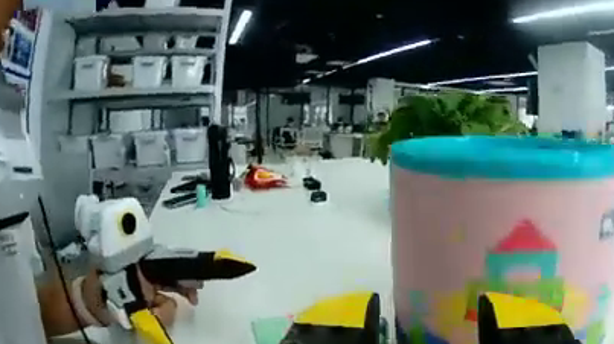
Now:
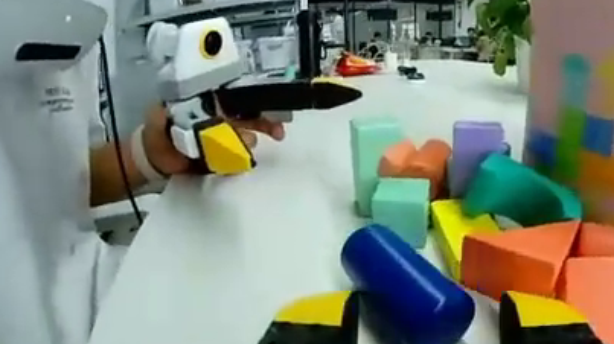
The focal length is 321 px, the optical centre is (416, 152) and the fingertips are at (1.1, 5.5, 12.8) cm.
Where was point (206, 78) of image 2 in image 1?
[127, 253]
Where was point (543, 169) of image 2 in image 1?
out of view
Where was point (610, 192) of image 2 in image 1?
out of view
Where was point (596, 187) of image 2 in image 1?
out of view
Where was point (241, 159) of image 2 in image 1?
out of view
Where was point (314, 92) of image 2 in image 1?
[218, 265]
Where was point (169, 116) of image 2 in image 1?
[103, 289]
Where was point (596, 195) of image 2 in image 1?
out of view
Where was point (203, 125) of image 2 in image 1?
[131, 307]
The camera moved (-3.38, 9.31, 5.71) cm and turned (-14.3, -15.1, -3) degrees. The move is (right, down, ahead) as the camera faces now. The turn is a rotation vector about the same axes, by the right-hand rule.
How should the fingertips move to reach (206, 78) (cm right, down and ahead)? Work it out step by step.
In image 1: (127, 253)
Lens distortion: too large to triangulate
Depth ≈ 23.2 cm
Right of the camera ≈ -18.4 cm
Down from the camera ≈ -6.5 cm
From the fingertips = (right, down, depth) - fingertips = (-18.4, -6.5, 23.2) - (1.1, 5.5, 12.8) = (-19.5, -12.0, 10.4) cm
Between the fingers? no
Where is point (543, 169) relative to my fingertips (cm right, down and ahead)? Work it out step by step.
In image 1: out of view, so can't triangulate
Depth ≈ 19.5 cm
Right of the camera ≈ 8.1 cm
Down from the camera ≈ 1.1 cm
From the fingertips = (right, down, depth) - fingertips = (8.1, 1.1, 19.5) - (1.1, 5.5, 12.8) = (7.0, -4.4, 6.7) cm
Between the fingers? no
